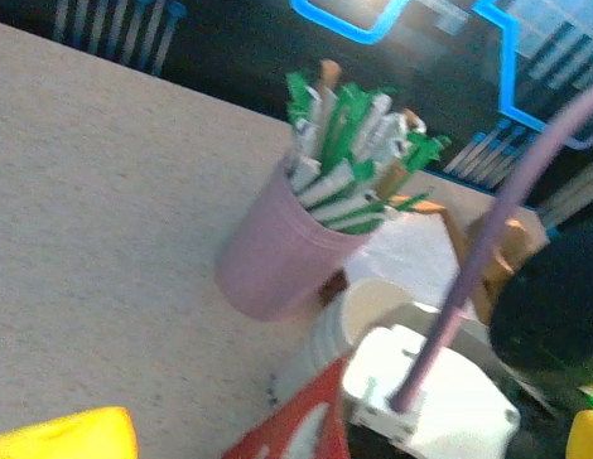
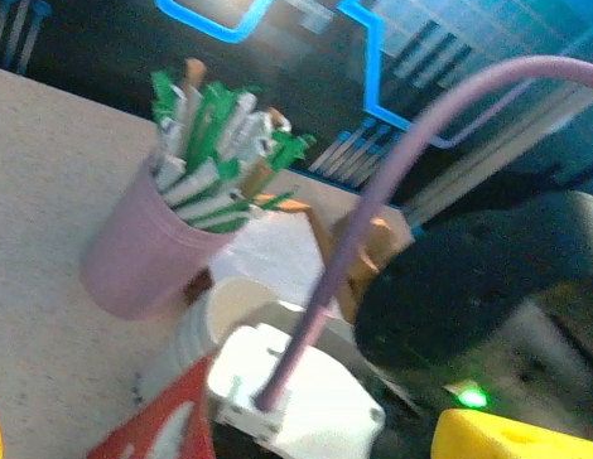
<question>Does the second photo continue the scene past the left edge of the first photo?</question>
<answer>no</answer>
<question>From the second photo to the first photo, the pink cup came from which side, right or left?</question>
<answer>left</answer>
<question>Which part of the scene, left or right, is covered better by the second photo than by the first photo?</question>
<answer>right</answer>
